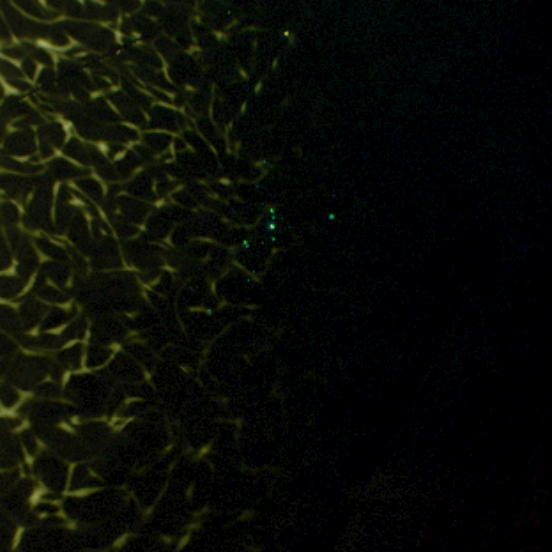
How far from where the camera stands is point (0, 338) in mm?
6936

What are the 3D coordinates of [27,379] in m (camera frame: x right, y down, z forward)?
(-3.22, 1.35, 6.88)

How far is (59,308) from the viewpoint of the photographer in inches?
294

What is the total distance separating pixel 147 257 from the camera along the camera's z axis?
8774 mm

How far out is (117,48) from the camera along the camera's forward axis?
10114 mm

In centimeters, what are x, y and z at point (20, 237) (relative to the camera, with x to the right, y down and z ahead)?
(-351, -47, 757)

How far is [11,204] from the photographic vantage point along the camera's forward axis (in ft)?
25.4

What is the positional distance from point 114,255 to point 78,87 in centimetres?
296

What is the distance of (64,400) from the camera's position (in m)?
7.01

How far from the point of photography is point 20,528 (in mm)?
5922

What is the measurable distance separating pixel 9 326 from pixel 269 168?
5.82m

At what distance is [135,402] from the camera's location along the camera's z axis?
294 inches

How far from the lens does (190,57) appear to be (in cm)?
1122

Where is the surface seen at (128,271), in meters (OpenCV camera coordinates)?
(-2.24, -0.01, 8.34)
